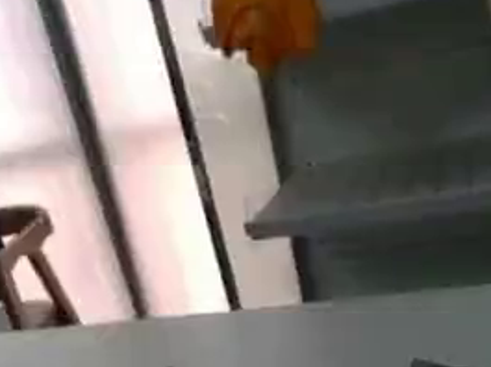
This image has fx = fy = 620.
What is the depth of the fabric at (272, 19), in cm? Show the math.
Actual size ≈ 18.1 cm
Edge pixels: (218, 38), (316, 5)
Size in pixels = √((316 − 218)² + (38 − 5)²) = 103 px
Depth = focal length × actual size ÷ size in pixels = 620 × 18.1 ÷ 103 = 109.0 cm
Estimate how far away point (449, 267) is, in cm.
146.6
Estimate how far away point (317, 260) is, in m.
1.559
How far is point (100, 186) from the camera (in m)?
1.957
